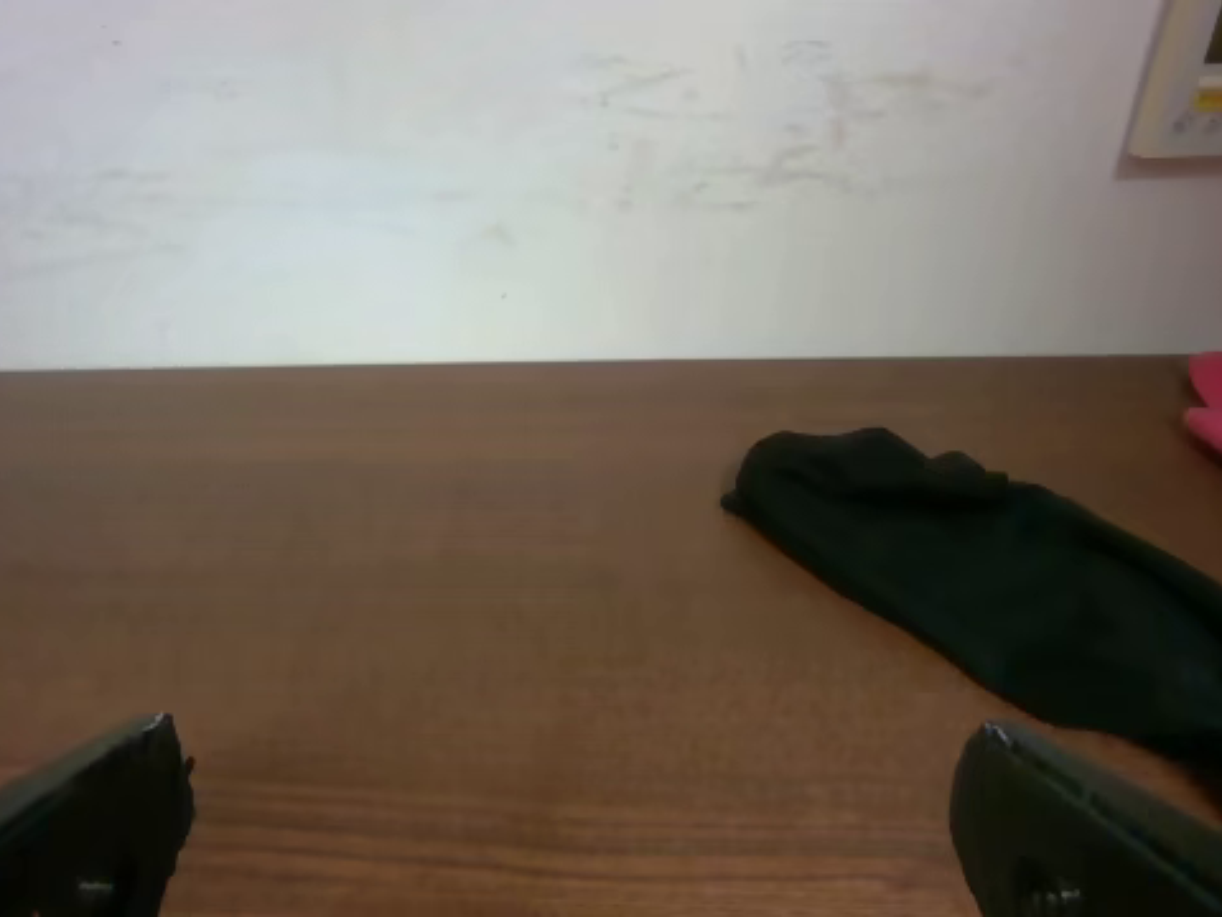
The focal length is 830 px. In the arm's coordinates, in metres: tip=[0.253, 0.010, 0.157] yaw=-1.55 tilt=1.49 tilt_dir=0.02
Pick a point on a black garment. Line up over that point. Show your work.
Black garment: at (1073, 615)
Where the gripper would land: below the image
Offset right in the image: about 0.200 m
Offset up in the image: about 0.198 m
Image right, in the arm's axes = (cos(yaw), sin(yaw)) = (cos(-1.55), sin(-1.55)) = (0.021, -1.000)
Image up, in the arm's axes = (-sin(yaw), cos(yaw)) = (1.000, 0.021)
Move = offset right * image right + offset up * image up = 0.200 * (0.021, -1.000) + 0.198 * (1.000, 0.021) = (0.202, -0.196) m
Goal = tip + move = (0.253, 0.010) + (0.202, -0.196) = (0.455, -0.186) m
Length of the move = sqrt(0.202^2 + (-0.196)^2) = 0.281 m
Lined up before the move (within 0.02 m)? 0.281 >= 0.02, so no
